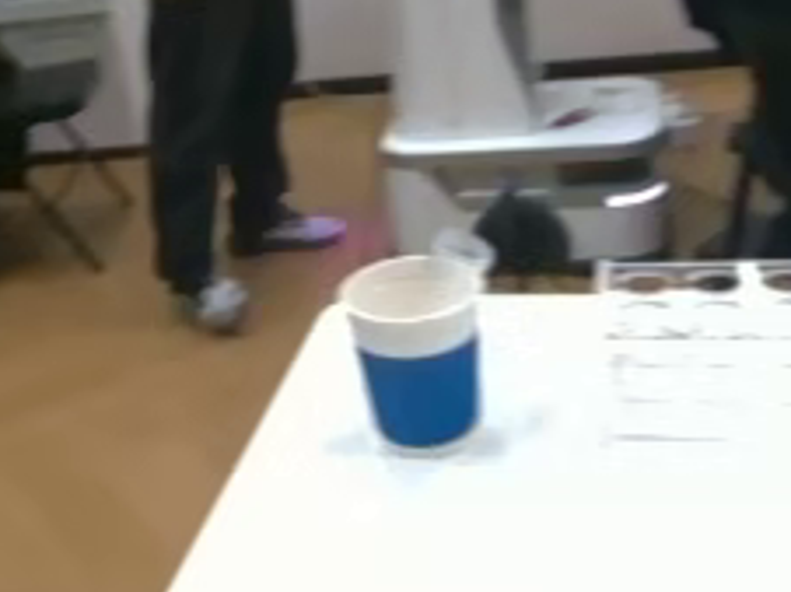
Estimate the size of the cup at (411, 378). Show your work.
Physical size ≈ 10.2 cm
Edge pixels: (411, 260), (411, 446)
Apparent size = 446 - 260 = 186 px
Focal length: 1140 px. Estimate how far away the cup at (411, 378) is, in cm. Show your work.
Distance = focal length · physical size / apparent size = 1140 · 10.2 / 186 = 62.5 cm
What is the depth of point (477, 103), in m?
2.277
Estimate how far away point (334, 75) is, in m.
3.760
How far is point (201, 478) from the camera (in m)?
1.843
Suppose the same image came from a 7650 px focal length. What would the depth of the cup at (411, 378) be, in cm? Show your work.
Distance = focal length · physical size / apparent size = 7650 · 10.2 / 186 = 419.5 cm
